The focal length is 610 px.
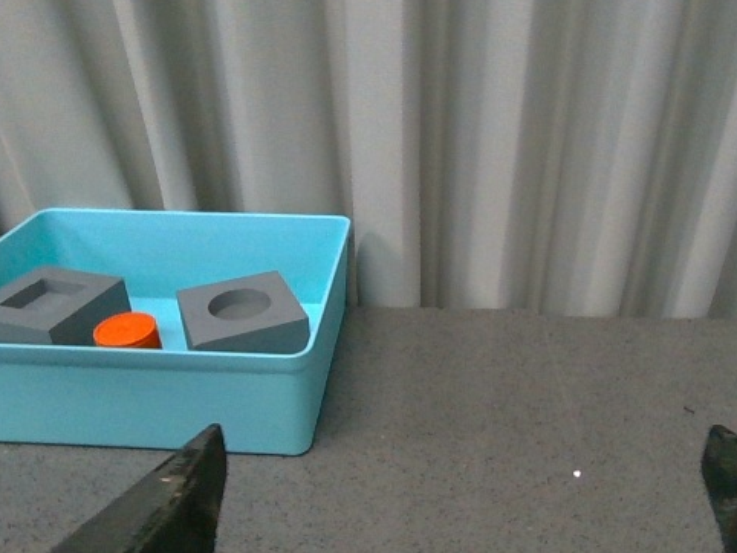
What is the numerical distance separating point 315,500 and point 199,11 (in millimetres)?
444

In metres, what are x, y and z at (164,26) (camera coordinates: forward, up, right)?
(0.570, 0.227, -0.184)

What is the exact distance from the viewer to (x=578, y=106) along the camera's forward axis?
581mm

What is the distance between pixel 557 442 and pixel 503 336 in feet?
0.50

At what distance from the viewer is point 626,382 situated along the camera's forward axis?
52.9 centimetres

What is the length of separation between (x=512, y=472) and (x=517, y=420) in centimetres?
5.9

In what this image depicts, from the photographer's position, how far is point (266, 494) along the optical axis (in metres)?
0.43

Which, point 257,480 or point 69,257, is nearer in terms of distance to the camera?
point 257,480

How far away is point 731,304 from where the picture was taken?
2.121 ft

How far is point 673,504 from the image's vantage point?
408mm

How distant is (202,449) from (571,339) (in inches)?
21.83

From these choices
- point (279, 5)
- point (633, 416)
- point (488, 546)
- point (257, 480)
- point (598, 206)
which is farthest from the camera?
point (598, 206)

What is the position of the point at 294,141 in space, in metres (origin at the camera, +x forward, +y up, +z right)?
(0.608, 0.132, -0.072)

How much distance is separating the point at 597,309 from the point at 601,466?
0.781 feet

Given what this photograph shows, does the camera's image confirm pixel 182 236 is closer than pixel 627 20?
No

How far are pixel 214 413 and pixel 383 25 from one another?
34.6cm

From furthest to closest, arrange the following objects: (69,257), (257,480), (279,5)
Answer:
1. (69,257)
2. (279,5)
3. (257,480)

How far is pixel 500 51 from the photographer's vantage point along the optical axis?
0.54 m

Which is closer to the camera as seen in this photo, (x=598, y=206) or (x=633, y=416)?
(x=633, y=416)

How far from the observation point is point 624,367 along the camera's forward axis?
55.1 cm

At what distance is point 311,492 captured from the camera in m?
0.43

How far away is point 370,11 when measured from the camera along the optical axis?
1.717ft

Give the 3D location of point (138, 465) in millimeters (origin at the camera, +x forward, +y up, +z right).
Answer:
(459, -142, -172)
